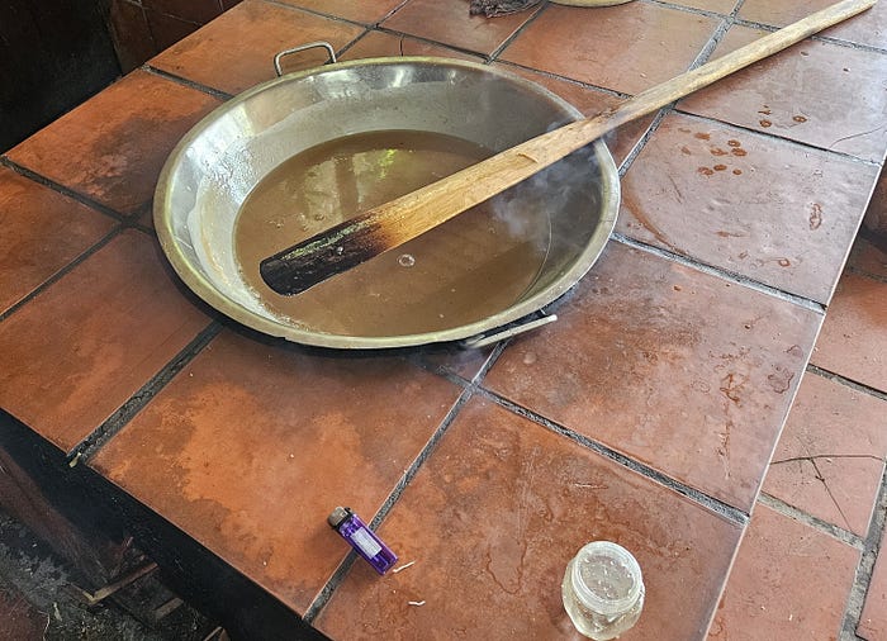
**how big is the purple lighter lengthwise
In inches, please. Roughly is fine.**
3 inches

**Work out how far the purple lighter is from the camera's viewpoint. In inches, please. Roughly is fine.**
38 inches

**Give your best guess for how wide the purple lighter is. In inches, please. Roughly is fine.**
1 inch

